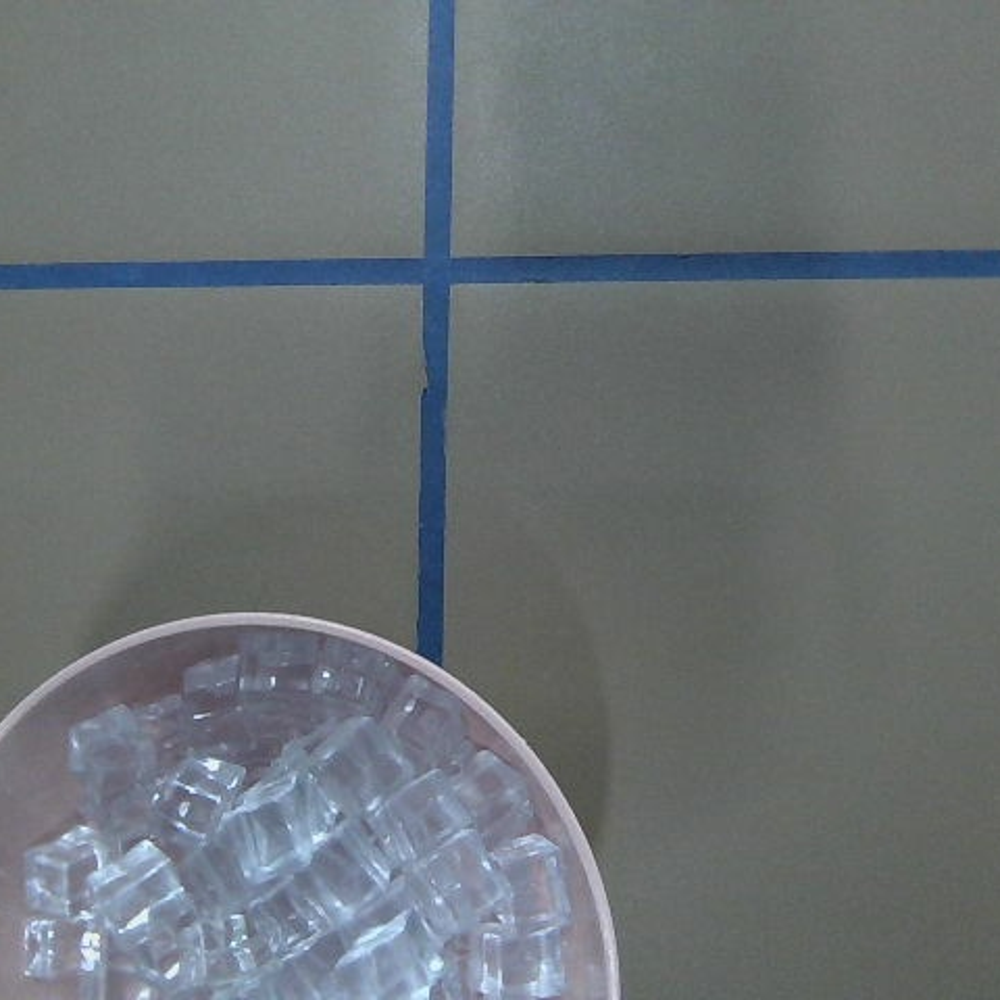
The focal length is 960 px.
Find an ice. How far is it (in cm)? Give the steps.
Pixel: (532, 859)
Edge pixels: (522, 838), (540, 928)
Size in the image = sqrt((540 - 522)^2 + (928 - 838)^2) = 92 px
True size: about 2.7 cm
Distance = focal length * true size / size in the image = 960 * 2.7 / 92 = 28.2 cm
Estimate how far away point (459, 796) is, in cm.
29.9
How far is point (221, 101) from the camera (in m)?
0.375
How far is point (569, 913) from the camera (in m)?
0.296
